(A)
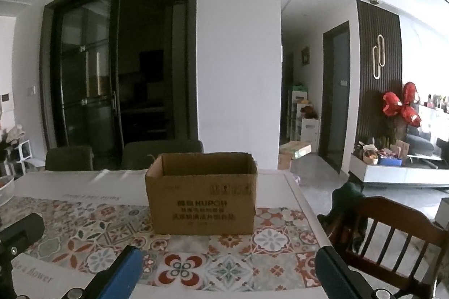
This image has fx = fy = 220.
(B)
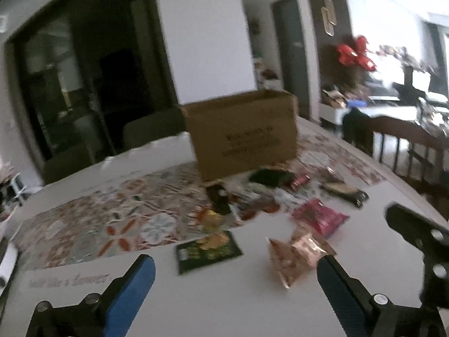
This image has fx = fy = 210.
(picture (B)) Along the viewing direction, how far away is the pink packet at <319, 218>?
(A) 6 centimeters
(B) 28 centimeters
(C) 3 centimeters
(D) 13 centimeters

B

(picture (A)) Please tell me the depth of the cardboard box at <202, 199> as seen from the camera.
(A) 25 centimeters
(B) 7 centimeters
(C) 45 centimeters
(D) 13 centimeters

C

